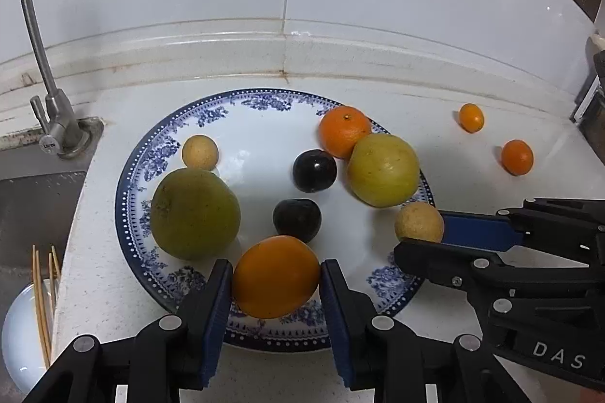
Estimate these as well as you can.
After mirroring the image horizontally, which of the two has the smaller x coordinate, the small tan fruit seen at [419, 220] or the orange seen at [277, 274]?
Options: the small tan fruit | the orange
the small tan fruit
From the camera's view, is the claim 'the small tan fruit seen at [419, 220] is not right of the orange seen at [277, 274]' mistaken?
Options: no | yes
yes
